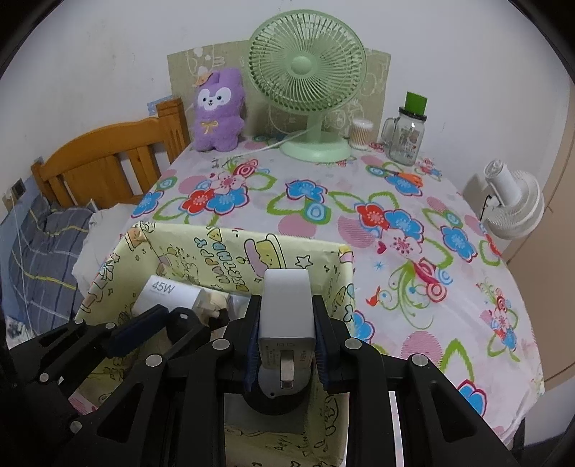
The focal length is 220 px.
distance camera to point x=448, y=184: 424 millimetres
larger camera distance point x=322, y=407 or point x=376, y=212: Point x=376, y=212
point-to-point distance point x=430, y=393–point x=322, y=407: 80 millimetres
